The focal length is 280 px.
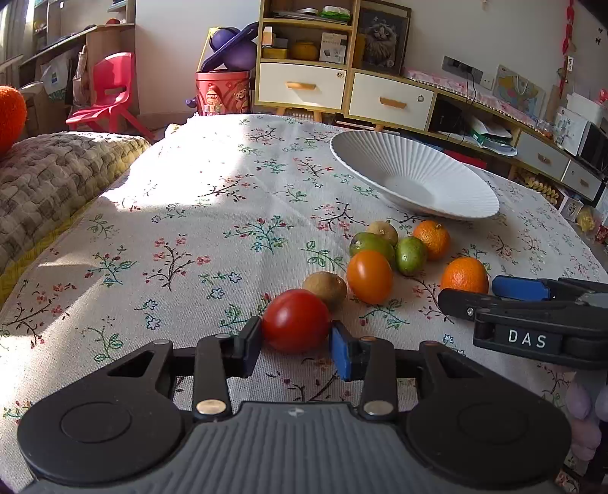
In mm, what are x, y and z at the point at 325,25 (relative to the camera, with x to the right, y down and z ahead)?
(120, -953, 855)

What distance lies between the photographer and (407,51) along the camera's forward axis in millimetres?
1051

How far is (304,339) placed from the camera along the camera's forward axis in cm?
13.7

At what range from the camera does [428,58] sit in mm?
1058

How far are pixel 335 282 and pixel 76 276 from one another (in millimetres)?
189

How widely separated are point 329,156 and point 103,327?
0.339 metres

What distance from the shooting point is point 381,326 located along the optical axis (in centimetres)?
17.6

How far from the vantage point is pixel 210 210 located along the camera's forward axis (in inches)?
9.63

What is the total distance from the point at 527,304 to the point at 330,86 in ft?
3.874

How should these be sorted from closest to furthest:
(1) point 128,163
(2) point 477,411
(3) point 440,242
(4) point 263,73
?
(2) point 477,411 < (3) point 440,242 < (1) point 128,163 < (4) point 263,73

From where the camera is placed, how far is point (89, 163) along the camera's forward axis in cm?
26.2

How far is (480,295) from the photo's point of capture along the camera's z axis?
0.145 metres

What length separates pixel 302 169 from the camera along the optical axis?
329 mm

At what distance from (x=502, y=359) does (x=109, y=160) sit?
0.464m

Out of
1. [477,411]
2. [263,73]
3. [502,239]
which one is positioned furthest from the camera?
[263,73]

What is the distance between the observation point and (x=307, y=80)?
3.308ft

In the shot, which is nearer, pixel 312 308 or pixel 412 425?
pixel 412 425

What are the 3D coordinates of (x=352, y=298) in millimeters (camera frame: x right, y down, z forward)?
(39, 27, 192)

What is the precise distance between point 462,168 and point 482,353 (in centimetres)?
27.4

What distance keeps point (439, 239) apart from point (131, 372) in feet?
0.762

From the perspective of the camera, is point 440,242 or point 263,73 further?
point 263,73

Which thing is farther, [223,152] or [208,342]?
[223,152]

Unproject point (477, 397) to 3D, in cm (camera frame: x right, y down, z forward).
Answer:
(4.7, 3.6, 5.5)
